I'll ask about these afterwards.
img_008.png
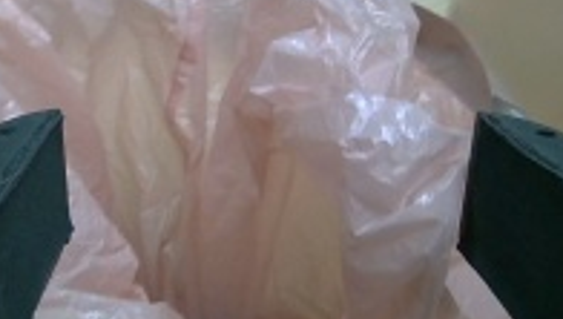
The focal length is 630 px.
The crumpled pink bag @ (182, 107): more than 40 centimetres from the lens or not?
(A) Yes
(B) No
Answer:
(B)
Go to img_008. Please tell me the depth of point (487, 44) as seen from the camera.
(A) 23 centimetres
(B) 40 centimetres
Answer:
(A)
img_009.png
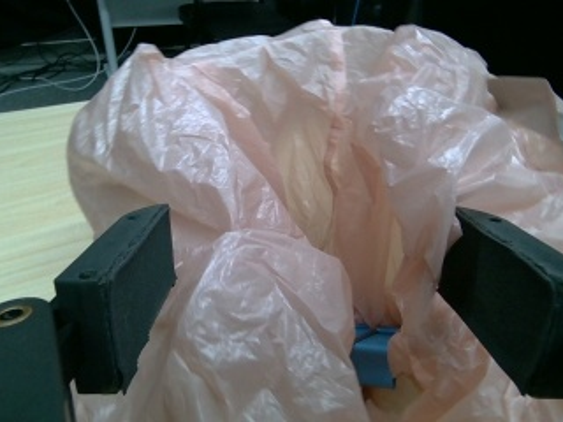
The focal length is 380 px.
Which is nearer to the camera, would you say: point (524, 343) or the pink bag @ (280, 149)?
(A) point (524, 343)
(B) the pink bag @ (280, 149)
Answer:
(A)
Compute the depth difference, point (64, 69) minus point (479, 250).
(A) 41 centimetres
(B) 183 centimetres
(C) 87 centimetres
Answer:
(B)
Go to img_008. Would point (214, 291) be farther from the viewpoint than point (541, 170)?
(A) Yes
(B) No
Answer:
(A)
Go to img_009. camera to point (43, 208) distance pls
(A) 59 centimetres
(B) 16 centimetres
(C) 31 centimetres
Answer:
(C)
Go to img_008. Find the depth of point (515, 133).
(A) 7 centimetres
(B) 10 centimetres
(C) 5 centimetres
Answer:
(B)
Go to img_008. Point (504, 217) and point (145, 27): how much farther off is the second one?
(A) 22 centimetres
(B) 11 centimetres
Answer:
(B)
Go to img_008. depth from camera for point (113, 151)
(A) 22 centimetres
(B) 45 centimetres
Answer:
(A)
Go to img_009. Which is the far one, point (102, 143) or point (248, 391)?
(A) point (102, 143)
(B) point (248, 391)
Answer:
(A)
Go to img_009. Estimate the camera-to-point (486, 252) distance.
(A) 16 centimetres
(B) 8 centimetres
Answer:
(B)
